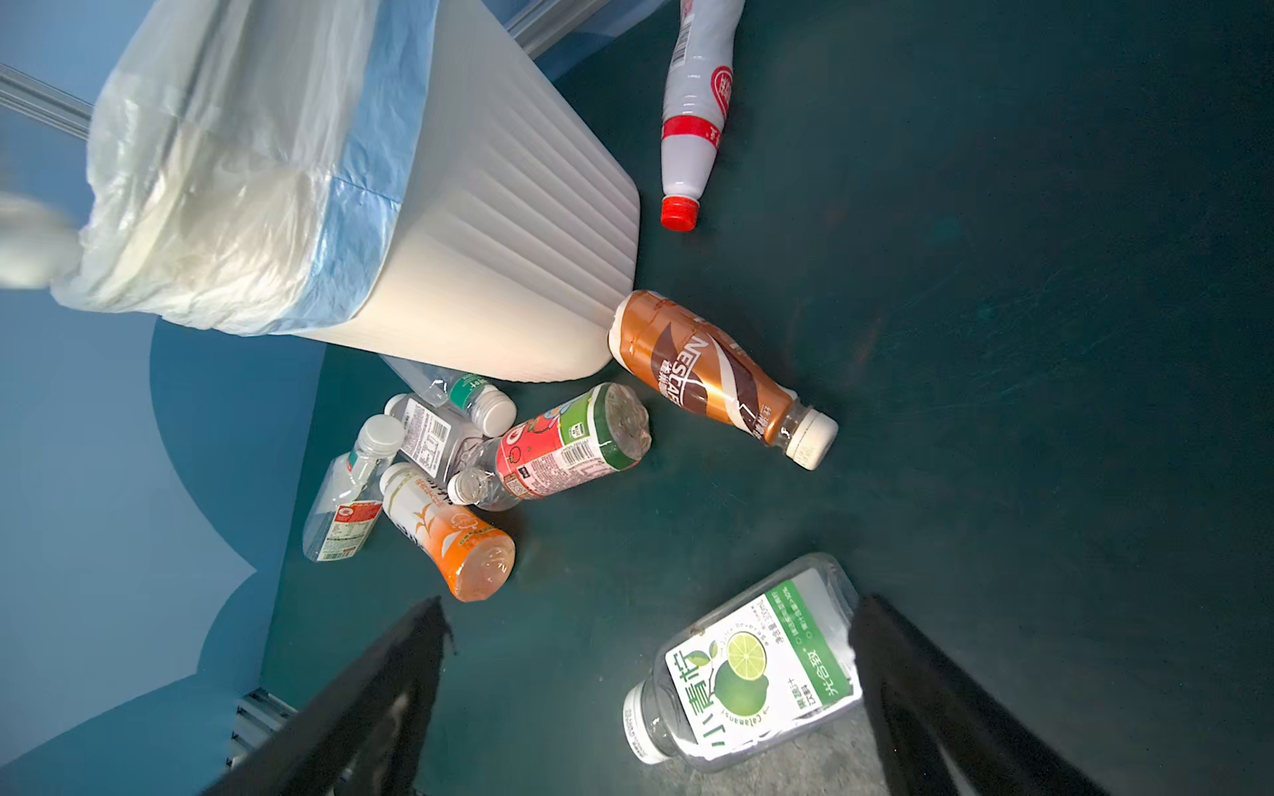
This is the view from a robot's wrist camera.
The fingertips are 21.7 centimetres off the floor.
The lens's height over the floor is 30.3 centimetres.
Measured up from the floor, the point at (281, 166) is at 26.1 centimetres.
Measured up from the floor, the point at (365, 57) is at 24.8 centimetres.
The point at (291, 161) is 25.9 centimetres above the floor.
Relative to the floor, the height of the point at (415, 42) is 23.2 centimetres.
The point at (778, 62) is 0.0 centimetres above the floor.
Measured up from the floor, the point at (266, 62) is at 27.5 centimetres.
